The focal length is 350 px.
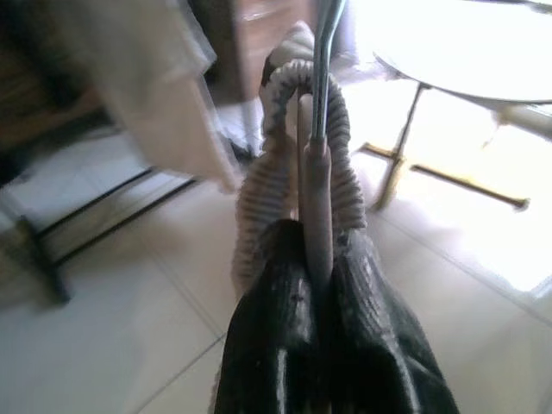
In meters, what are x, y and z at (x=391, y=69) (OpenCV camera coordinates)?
(0.245, -0.304, 0.779)

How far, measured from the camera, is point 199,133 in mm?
819

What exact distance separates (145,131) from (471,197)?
3.260 feet

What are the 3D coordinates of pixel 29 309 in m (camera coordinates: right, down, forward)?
(-0.688, 0.282, 0.961)

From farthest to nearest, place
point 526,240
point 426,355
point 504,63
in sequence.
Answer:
1. point 526,240
2. point 504,63
3. point 426,355

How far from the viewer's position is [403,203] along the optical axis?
3.683 feet

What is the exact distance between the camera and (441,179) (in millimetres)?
1171

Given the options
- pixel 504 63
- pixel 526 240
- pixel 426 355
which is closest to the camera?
pixel 426 355

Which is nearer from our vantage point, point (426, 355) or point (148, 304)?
point (426, 355)

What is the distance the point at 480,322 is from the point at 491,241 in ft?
0.867

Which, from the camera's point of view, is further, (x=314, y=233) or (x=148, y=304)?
(x=148, y=304)

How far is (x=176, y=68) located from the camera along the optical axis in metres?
0.686

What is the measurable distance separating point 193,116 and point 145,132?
6.97 inches

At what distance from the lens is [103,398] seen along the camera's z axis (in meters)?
0.815

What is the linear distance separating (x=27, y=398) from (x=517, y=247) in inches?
52.16

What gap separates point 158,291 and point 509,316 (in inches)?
35.87

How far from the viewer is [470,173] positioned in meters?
1.193

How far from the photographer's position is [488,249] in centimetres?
99.6

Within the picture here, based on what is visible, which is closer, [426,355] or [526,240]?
[426,355]

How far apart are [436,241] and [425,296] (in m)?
0.188

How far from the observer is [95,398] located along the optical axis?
81.7cm

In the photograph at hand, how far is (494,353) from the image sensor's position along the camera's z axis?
2.701ft

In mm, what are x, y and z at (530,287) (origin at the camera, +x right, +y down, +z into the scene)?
(651, 212, 917)
